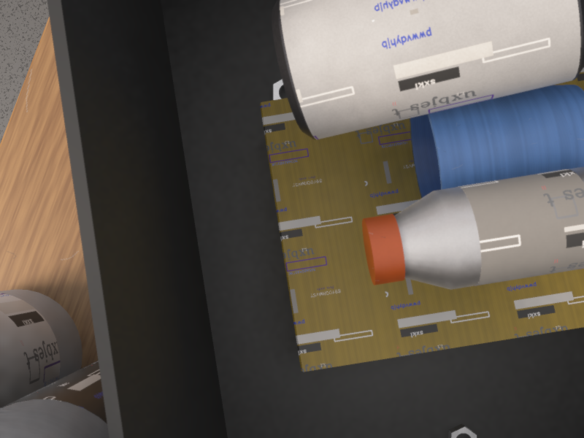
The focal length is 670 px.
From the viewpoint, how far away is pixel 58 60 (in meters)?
0.234

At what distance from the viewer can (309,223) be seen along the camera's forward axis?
0.375 m

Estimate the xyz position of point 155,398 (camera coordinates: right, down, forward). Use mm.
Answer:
(-56, 73, 275)

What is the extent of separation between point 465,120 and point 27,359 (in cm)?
26.0

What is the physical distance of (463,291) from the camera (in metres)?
0.363

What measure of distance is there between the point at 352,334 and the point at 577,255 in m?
0.128

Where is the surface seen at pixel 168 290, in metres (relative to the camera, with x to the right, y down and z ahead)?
(-0.061, 0.036, 0.334)

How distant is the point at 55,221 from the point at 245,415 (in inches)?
7.17

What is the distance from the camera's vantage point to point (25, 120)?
0.458 m

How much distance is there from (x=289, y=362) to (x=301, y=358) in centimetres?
8.4

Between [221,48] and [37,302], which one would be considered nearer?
[37,302]

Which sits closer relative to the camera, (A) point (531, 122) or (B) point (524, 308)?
(A) point (531, 122)

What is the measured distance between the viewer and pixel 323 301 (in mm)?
366

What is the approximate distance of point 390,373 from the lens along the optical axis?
43.9 cm

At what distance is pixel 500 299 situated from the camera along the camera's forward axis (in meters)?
0.361

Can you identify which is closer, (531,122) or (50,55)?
(531,122)

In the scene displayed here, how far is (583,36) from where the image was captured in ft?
0.845
